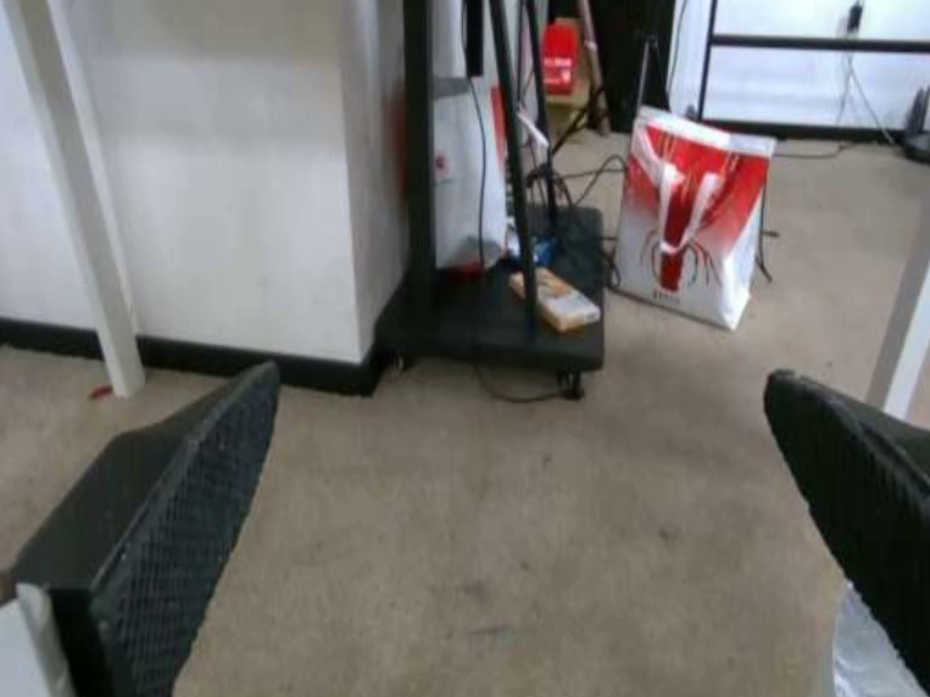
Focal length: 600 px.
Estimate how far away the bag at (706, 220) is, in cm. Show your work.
Actual span ≈ 28.2 cm
Endpoints: (622, 207), (758, 229)
Span in the image = √((758 − 622)² + (229 − 207)²) = 138 px
Depth = focal length × actual span ÷ span in the image = 600 × 28.2 ÷ 138 = 122.6 cm
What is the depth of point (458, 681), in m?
0.653
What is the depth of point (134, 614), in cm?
7.2
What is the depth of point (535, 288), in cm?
107.2
